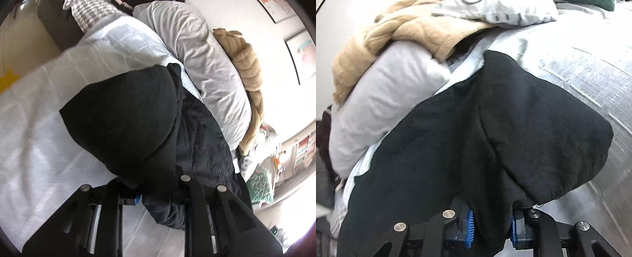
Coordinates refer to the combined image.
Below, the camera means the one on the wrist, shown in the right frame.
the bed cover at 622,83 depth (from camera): 14.0 centimeters
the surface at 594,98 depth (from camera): 16.2 centimeters
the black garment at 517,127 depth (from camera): 12.8 centimeters
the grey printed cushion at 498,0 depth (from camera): 36.2 centimeters
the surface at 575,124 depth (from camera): 11.5 centimeters
